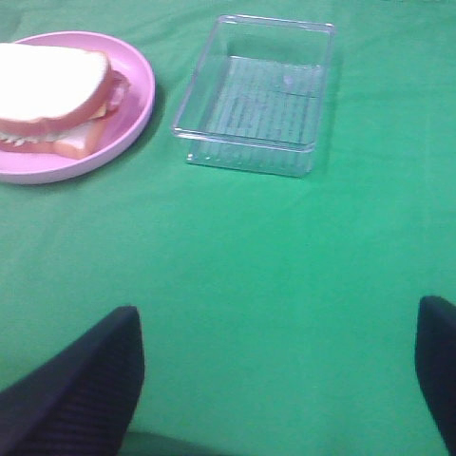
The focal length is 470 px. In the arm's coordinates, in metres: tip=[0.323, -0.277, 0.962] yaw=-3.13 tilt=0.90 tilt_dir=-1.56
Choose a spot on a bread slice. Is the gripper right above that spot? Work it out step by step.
Bread slice: pixel (31, 90)
Where the gripper would land: (264, 435)
Offset right in the picture ~ -0.215 m
Offset up in the picture ~ 0.286 m
Picture right, in the arm's axes = (cos(yaw), sin(yaw)) = (cos(-3.13), sin(-3.13)) = (-1.000, -0.012)
Picture up, in the arm's axes = (-sin(yaw), cos(yaw)) = (0.012, -1.000)
Move = offset right * picture right + offset up * picture up = -0.215 * (-1.000, -0.012) + 0.286 * (0.012, -1.000) = (0.218, -0.283) m
New position = tip + move = (0.323, -0.277) + (0.218, -0.283) = (0.541, -0.560) m
Distance to move = sqrt(0.218**2 + (-0.283)**2) = 0.357 m
Lined up (within 0.02 m)? 0.357 >= 0.02, so no
